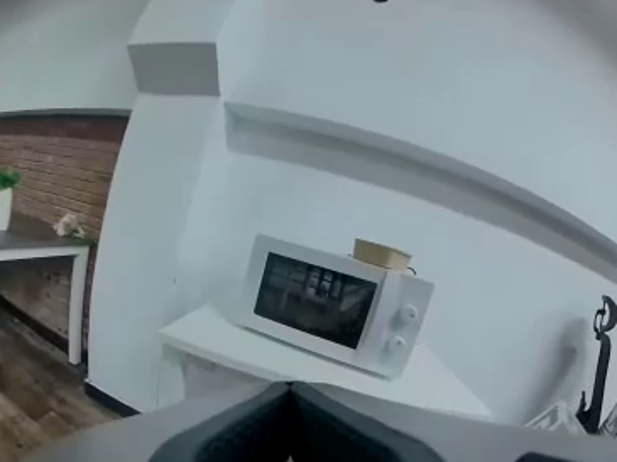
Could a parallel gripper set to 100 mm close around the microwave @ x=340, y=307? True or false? false
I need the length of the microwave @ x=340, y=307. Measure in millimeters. 421 mm
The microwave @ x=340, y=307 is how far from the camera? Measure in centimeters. 57.2 cm
